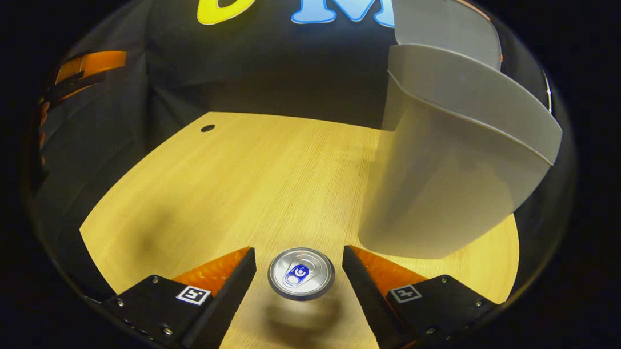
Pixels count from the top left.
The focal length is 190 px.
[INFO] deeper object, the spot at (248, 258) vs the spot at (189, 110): The spot at (189, 110)
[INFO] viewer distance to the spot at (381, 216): 199 mm
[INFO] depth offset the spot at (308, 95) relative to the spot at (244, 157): 74 mm
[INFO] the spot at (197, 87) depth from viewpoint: 542 mm
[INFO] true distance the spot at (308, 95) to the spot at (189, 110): 556 mm
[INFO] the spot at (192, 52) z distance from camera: 406 mm
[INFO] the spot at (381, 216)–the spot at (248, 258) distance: 153 mm
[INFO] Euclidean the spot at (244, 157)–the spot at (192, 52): 523 mm
